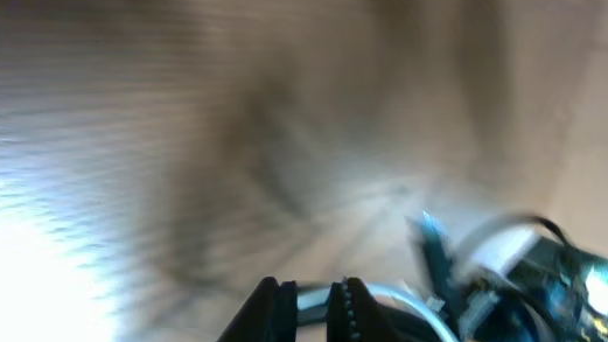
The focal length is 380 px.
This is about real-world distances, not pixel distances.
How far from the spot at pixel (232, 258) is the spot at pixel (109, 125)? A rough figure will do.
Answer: 10 cm
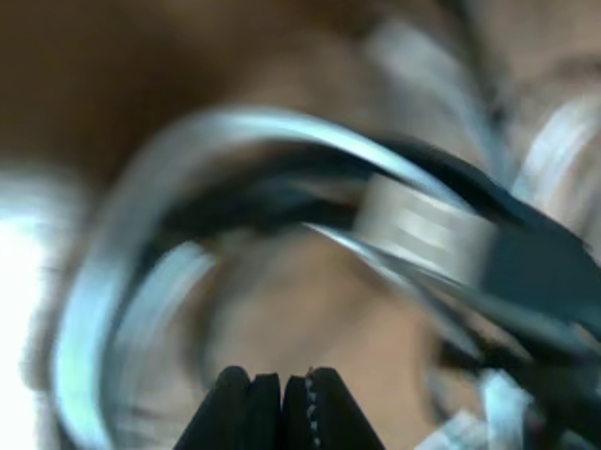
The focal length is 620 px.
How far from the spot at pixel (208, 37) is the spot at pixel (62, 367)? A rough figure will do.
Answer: 7 cm
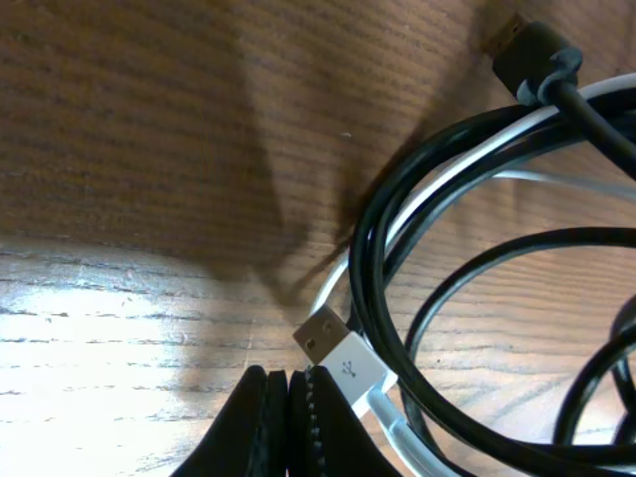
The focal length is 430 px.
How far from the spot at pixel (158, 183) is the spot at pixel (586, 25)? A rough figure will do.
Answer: 14 cm
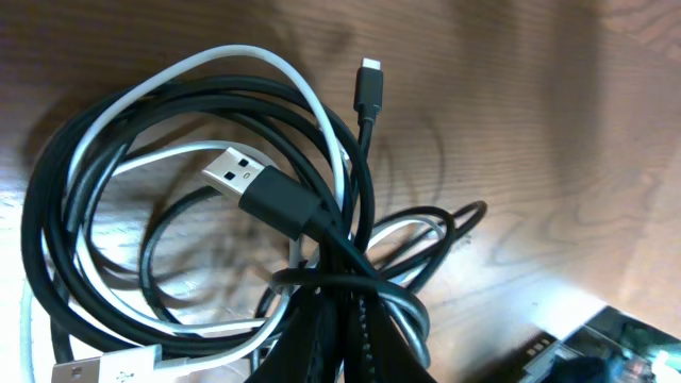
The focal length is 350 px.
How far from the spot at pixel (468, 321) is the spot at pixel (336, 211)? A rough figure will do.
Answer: 29 cm
